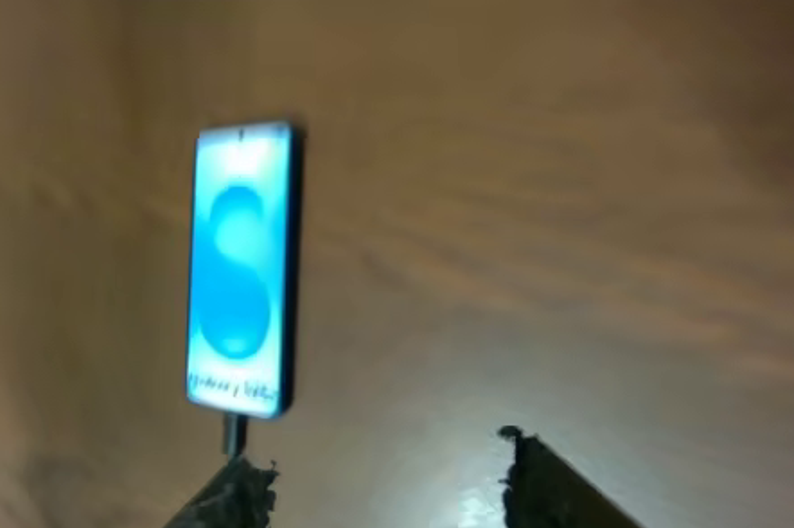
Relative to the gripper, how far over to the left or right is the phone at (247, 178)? 2.7 inches left.
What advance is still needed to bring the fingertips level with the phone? About 9.9 inches.
